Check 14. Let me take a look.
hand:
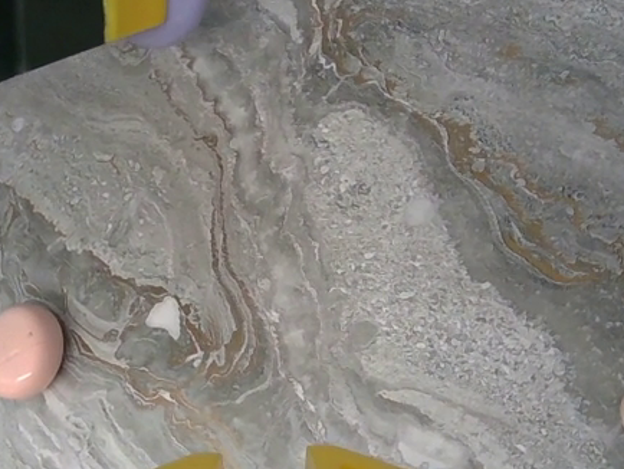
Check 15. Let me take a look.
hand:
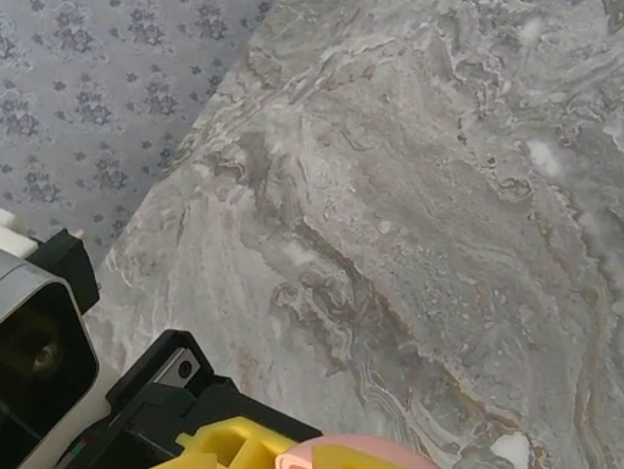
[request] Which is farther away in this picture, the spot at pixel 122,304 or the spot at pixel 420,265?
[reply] The spot at pixel 122,304
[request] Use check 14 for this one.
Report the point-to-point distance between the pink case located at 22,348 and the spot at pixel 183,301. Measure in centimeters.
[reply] 8.7 centimeters
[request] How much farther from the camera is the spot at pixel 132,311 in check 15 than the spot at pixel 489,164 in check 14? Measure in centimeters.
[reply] 35.8 centimeters
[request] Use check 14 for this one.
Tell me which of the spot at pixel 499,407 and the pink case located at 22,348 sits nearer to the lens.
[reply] The spot at pixel 499,407
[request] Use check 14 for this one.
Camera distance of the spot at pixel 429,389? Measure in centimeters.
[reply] 21.3 centimeters
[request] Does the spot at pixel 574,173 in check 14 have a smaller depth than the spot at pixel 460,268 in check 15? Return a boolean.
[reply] True
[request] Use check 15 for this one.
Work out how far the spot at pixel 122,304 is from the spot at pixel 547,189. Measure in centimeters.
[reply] 44.4 centimeters
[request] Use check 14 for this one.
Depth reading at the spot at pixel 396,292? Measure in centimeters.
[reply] 22.8 centimeters
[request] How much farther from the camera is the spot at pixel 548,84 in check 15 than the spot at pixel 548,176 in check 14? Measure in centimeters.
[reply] 17.1 centimeters
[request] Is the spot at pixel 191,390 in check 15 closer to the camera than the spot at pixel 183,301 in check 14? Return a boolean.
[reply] True
